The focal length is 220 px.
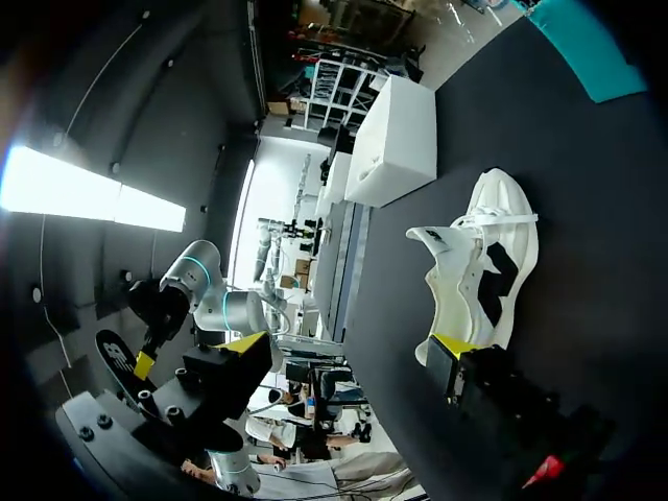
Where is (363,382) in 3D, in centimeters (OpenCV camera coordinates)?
(5.0, 45.1, 69.5)

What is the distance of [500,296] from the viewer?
21.7cm

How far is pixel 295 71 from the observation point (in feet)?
7.602

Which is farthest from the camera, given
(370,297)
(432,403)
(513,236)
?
(370,297)

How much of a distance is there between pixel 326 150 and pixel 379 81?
2.351 metres

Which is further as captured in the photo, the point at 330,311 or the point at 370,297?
the point at 330,311

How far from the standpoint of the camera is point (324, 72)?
8.108 ft

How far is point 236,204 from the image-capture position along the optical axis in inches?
169.64

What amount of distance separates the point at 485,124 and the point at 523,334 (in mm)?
365

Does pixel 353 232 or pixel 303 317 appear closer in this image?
pixel 353 232

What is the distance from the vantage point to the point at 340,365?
2121 mm

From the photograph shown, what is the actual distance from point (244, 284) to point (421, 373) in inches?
188.92

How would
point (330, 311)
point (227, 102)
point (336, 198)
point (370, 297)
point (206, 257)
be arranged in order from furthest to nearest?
1. point (227, 102)
2. point (336, 198)
3. point (330, 311)
4. point (370, 297)
5. point (206, 257)

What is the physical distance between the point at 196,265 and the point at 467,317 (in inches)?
19.33

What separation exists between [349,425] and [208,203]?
522.9cm

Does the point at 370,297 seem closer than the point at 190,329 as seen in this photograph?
Yes

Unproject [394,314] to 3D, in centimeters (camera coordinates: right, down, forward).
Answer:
(12.2, 15.9, 58.2)

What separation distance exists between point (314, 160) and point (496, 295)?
5040 mm

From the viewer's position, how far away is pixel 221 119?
11.221ft

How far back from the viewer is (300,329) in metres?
4.390

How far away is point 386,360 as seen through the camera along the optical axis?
566 millimetres

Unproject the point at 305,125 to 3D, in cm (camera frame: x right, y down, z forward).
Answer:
(-101.3, -298.4, 428.3)

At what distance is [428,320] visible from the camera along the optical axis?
1.398ft
